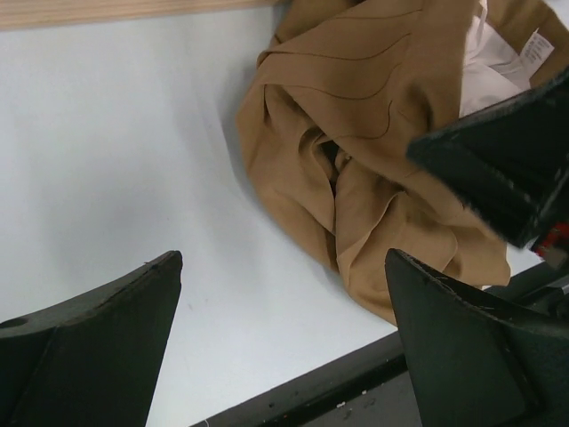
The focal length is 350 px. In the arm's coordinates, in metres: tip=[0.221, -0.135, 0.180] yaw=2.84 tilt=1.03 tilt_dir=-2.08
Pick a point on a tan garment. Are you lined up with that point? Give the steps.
Tan garment: pixel (362, 77)
Spot straight below the gripper: (224, 257)
Offset right in the picture ≈ 0.091 m
Offset up in the picture ≈ 0.138 m
Picture right, in the arm's axes = (cos(yaw), sin(yaw)) = (cos(2.84), sin(2.84)) = (-0.955, 0.297)
Picture up, in the arm's axes = (-sin(yaw), cos(yaw)) = (-0.297, -0.955)
Move = offset right · picture right + offset up · picture up = 0.091 · (-0.955, 0.297) + 0.138 · (-0.297, -0.955) = (-0.128, -0.105) m
Goal = tip + move = (0.221, -0.135) + (-0.128, -0.105) = (0.093, -0.240) m
Distance to move = √((-0.128)² + (-0.105)²) = 0.166 m
Lined up (within 0.02 m)? 0.166 ≥ 0.02, so no
